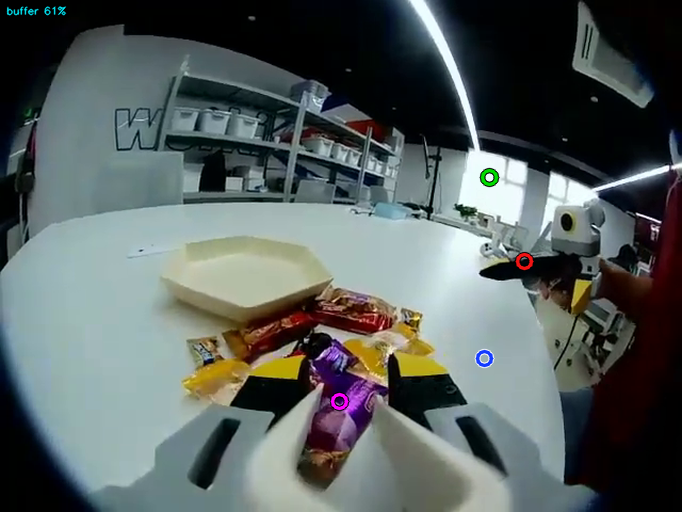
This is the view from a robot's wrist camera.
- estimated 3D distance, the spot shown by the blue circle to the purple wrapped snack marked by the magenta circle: 16.6 cm
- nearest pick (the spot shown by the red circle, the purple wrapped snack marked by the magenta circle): the purple wrapped snack marked by the magenta circle
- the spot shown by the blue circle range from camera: 18.6 cm
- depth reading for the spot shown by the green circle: 425.9 cm
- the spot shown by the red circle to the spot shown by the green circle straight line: 543.5 cm
